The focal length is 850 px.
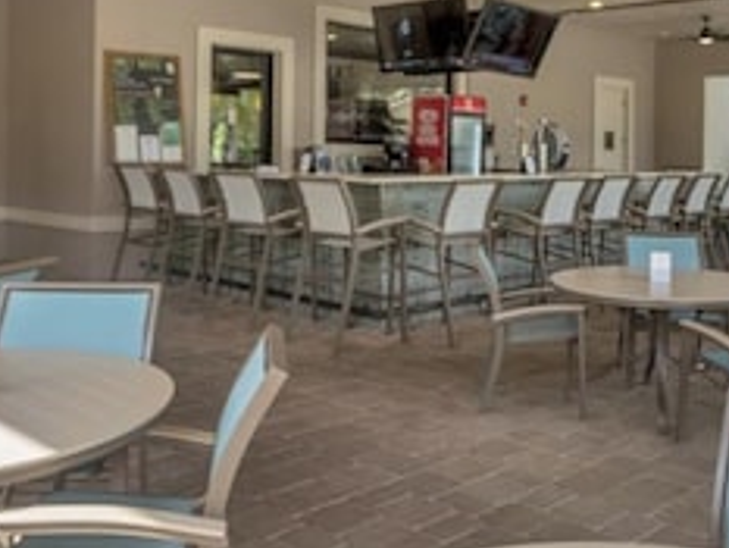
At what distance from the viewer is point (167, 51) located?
8271 mm

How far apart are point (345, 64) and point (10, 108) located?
3.58 metres

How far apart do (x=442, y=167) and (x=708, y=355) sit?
528 cm

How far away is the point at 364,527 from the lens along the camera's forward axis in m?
3.04

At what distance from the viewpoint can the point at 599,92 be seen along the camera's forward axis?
12.2 meters

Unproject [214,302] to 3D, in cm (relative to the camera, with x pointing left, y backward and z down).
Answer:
(115, -713, 18)

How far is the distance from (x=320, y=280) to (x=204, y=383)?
81.3 inches

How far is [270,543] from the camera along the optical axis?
295cm

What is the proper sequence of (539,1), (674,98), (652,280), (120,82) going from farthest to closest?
(674,98), (539,1), (120,82), (652,280)

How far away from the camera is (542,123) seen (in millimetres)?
10988

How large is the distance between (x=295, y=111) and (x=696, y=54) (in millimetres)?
6936

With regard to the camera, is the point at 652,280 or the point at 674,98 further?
the point at 674,98

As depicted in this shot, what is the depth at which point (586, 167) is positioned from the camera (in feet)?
39.2

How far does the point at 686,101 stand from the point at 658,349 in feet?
32.5

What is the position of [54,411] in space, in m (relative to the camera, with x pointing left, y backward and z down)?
(0.69, -2.11, 0.30)

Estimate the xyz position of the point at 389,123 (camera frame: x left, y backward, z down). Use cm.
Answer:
(-36, -1052, -192)

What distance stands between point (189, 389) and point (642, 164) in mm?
10333

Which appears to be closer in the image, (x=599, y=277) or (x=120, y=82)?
(x=599, y=277)

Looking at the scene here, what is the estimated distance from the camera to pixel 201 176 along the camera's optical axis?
22.6 feet

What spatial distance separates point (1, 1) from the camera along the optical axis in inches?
348

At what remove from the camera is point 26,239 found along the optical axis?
29.6 feet

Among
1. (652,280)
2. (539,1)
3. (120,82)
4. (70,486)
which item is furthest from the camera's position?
(539,1)

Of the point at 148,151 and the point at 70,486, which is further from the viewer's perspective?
the point at 148,151
